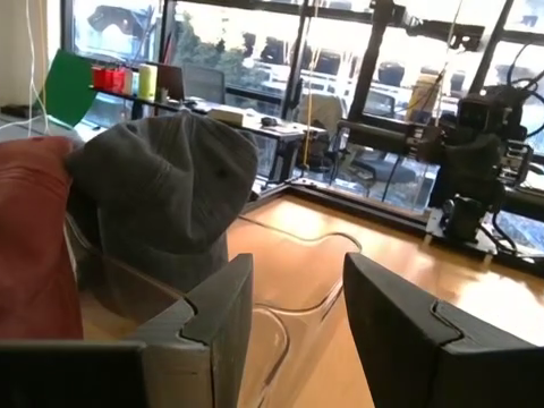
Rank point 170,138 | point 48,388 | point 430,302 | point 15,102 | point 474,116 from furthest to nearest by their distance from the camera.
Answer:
1. point 15,102
2. point 474,116
3. point 170,138
4. point 430,302
5. point 48,388

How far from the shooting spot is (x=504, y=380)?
4.4cm

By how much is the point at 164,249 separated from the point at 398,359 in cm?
25.9

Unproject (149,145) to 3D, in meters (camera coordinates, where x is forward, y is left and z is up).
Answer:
(0.287, 0.097, 0.046)

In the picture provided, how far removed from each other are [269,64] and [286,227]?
3.168 m

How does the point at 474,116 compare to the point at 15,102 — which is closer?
the point at 474,116

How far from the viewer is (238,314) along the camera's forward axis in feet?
0.259

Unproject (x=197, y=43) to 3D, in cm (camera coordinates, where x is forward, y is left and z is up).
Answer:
(371.3, 75.5, 162.7)

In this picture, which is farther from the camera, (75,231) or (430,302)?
(75,231)

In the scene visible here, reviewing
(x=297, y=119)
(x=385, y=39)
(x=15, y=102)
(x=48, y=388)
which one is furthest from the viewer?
(x=15, y=102)

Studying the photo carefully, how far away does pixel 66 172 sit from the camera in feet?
0.851

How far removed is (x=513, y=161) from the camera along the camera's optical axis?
526 mm

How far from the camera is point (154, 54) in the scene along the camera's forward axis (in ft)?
12.763

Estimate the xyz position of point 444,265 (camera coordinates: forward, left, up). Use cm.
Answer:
(62.1, -29.2, -10.5)

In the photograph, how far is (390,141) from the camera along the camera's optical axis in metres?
1.135

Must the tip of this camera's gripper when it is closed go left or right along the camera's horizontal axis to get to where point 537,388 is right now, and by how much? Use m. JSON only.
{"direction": "right", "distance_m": 0.020}

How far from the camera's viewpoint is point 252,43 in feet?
11.542

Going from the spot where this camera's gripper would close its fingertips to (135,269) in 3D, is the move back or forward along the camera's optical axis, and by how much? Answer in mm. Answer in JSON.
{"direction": "forward", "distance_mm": 192}

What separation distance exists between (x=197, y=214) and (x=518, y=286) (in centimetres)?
55.9

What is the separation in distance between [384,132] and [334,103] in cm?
209.3

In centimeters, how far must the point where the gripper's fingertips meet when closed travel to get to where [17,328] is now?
20.8

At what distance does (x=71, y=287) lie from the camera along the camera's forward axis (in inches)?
10.91

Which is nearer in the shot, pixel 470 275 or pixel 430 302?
pixel 430 302

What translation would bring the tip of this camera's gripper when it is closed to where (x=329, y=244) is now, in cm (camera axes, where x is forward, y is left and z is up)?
(50.9, -8.7, -4.8)

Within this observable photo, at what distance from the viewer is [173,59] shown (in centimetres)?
384.5

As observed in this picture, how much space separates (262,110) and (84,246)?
345.6 centimetres

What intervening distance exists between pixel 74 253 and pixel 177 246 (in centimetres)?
9.4
